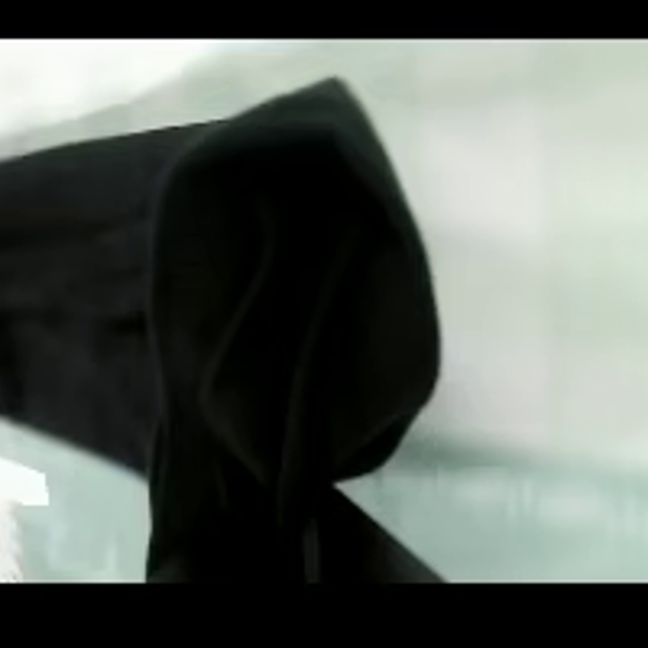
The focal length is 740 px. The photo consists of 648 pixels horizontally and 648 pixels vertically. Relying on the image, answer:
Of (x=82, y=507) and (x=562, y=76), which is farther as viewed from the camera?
(x=82, y=507)

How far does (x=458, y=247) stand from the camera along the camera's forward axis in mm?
260

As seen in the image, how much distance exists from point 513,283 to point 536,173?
3.7 centimetres

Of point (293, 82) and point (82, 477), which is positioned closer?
point (293, 82)

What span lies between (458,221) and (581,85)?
58 millimetres

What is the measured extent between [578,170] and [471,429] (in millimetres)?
101

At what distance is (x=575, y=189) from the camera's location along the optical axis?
229 millimetres

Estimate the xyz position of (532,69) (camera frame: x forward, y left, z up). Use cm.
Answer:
(22.6, -6.1, 7.5)

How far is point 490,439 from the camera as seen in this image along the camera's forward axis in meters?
0.273

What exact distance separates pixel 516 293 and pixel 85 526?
1.166ft

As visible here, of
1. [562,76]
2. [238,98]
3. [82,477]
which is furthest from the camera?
[82,477]

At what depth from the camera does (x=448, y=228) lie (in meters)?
0.261

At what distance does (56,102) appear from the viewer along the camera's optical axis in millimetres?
397

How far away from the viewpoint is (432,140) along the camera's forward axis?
0.837 ft

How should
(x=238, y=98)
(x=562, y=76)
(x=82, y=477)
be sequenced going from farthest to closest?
(x=82, y=477) > (x=238, y=98) > (x=562, y=76)

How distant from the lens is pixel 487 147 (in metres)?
0.243

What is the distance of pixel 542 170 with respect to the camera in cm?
23.4

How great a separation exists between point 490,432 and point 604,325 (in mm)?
60

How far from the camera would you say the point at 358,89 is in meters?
0.269

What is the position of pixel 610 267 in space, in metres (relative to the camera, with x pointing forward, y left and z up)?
(0.229, -0.086, 0.017)

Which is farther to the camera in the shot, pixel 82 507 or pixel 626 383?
pixel 82 507

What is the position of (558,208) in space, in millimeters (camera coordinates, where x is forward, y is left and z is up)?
(234, -72, 35)

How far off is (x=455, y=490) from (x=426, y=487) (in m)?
0.013
